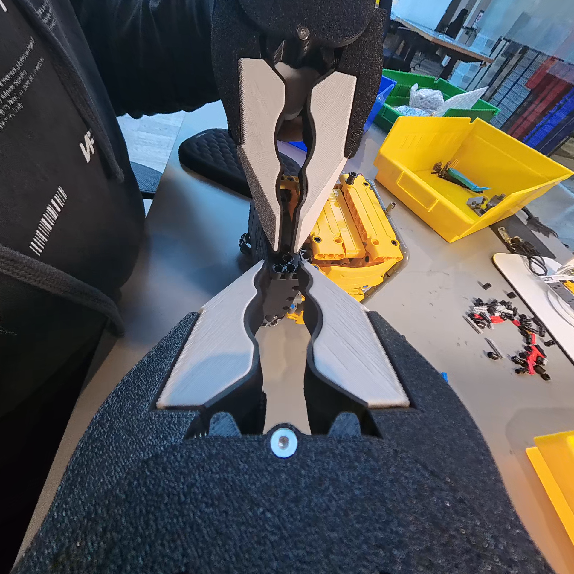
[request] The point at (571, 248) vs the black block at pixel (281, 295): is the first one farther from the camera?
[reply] yes
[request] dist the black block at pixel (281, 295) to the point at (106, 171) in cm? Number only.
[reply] 17.9
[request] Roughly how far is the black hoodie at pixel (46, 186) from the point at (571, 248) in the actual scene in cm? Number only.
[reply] 325.3
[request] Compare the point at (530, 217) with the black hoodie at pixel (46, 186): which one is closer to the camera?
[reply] black hoodie at pixel (46, 186)
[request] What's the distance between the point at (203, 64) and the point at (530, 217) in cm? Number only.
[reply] 67.8
